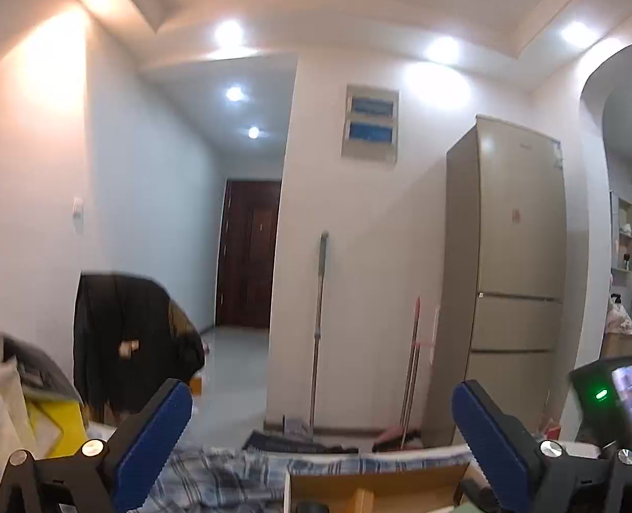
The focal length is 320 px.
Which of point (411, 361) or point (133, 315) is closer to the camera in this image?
point (133, 315)

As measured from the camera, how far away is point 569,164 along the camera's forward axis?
1403 mm

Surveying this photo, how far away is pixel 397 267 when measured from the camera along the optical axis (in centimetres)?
170.1

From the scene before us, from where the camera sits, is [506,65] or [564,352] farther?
[506,65]

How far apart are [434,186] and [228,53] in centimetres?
165.1

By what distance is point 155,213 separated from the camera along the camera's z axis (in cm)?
258.3

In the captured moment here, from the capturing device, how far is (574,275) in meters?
1.352

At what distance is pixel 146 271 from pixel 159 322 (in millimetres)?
1460

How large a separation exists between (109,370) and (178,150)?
2.390 m

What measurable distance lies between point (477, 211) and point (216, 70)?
80.07 inches

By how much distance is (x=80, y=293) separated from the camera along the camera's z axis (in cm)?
113.7

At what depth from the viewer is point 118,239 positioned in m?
2.025

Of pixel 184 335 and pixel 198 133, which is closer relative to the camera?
pixel 184 335

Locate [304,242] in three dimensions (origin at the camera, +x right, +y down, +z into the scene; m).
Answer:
(-0.062, -0.079, 1.731)

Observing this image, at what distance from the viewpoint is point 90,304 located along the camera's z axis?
1.116 m

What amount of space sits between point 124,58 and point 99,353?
2.017 metres

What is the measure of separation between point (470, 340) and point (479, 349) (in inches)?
2.36

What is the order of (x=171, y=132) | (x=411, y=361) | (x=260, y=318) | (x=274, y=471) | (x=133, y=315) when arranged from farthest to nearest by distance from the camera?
(x=260, y=318) > (x=171, y=132) > (x=411, y=361) > (x=133, y=315) > (x=274, y=471)

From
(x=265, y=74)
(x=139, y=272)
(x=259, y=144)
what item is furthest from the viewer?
(x=259, y=144)

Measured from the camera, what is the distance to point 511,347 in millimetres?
1179

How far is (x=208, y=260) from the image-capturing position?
161.42 inches

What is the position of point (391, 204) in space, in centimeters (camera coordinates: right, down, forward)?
(42.0, -29.6, 172.3)

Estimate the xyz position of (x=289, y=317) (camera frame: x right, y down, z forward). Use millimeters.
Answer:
(-147, 333, 1704)
